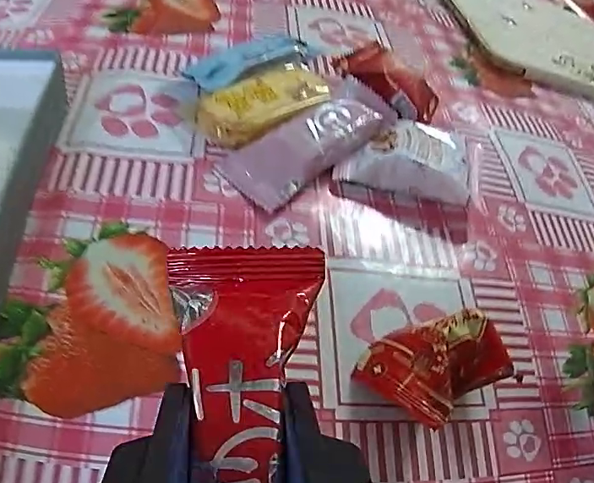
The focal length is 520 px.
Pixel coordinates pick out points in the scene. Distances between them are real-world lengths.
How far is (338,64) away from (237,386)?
22.8 centimetres

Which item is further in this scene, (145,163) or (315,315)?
(145,163)

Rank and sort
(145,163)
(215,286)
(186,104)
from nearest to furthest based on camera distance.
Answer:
(215,286) < (145,163) < (186,104)

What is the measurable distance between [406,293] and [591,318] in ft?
0.36

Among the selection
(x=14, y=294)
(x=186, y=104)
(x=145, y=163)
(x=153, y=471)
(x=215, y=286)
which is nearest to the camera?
(x=153, y=471)

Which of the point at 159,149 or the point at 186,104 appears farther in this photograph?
the point at 186,104

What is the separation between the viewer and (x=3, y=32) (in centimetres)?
28.6

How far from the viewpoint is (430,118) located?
29.2 cm

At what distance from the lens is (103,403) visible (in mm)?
163

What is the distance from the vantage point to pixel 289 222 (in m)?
0.23

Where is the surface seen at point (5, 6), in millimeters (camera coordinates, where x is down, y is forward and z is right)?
(-177, 309, -207)

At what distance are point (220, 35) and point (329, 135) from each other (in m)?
0.13

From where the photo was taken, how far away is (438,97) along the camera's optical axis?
0.33 metres

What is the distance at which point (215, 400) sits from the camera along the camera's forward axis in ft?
0.35

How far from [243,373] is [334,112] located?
0.18 meters

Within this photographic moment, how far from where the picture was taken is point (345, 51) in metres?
0.34

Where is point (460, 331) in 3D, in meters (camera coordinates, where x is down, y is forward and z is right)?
(0.032, 0.182, 0.060)

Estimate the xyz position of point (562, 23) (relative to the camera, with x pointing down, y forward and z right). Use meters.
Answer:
(-0.241, 0.487, 0.300)

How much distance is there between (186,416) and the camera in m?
0.10

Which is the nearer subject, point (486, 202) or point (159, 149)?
point (159, 149)

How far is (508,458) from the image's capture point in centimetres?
18.2

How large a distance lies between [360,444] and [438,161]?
0.14m

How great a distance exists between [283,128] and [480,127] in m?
0.14
